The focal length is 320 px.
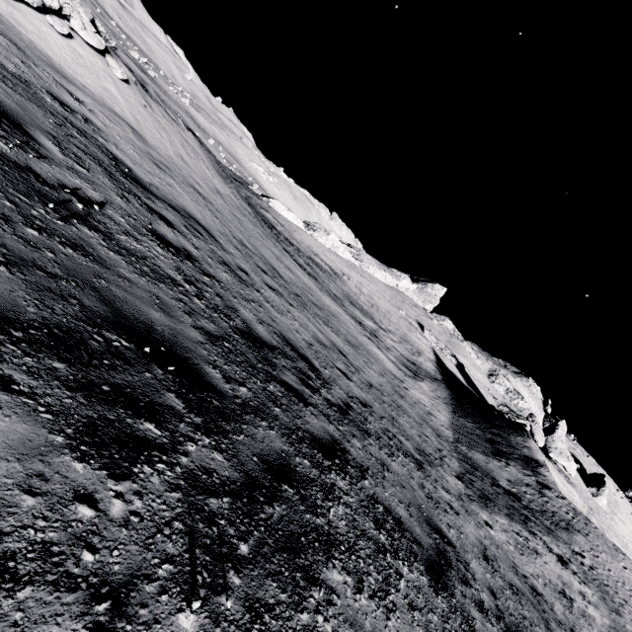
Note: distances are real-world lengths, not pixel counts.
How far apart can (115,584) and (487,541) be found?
32.3ft

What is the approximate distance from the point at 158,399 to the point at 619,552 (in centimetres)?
2365

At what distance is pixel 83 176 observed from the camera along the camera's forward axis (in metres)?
4.52

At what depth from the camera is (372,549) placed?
10.5 feet

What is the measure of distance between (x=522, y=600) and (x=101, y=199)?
1118 centimetres

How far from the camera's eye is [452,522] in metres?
6.89

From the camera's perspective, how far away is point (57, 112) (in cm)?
581

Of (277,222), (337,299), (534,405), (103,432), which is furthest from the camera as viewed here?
(534,405)

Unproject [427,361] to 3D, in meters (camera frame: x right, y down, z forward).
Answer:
(10.34, 4.27, 29.41)

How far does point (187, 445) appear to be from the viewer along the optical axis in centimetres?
219

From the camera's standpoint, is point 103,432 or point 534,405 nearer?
point 103,432

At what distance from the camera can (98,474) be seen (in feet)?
5.12

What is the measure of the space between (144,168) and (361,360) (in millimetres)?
9319

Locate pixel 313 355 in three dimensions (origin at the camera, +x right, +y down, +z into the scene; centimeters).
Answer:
(-6, 94, 759)

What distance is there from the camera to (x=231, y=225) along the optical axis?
1081 centimetres

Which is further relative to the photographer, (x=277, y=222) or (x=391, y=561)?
(x=277, y=222)

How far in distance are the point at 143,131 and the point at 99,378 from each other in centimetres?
1027

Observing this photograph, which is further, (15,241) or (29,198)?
(29,198)

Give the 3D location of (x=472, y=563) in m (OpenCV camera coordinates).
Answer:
(2.99, 4.72, 6.04)

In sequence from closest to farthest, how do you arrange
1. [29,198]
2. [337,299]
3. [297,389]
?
1. [29,198]
2. [297,389]
3. [337,299]

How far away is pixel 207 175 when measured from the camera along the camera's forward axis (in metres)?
13.1

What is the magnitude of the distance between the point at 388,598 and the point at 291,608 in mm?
1440

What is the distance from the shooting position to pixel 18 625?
1.01 meters
